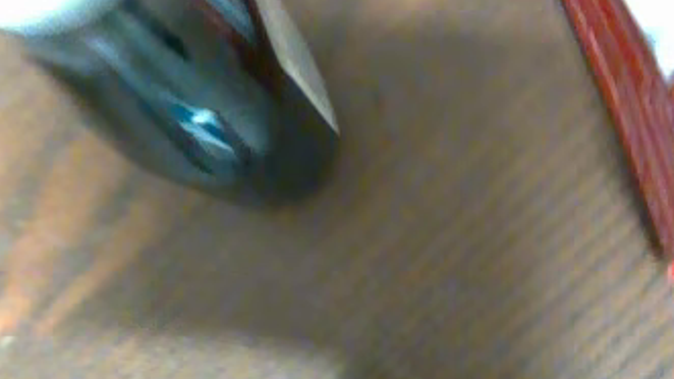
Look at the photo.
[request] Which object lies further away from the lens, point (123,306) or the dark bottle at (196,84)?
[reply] Point (123,306) is deeper.
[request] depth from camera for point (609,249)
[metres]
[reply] About 0.144 metres from the camera.
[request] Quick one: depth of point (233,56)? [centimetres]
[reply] 9.0 centimetres or so.
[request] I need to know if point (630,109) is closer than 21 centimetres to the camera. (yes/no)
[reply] Yes.
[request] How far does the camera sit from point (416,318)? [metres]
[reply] 0.148 metres from the camera.
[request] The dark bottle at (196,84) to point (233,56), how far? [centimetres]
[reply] approx 0.7 centimetres
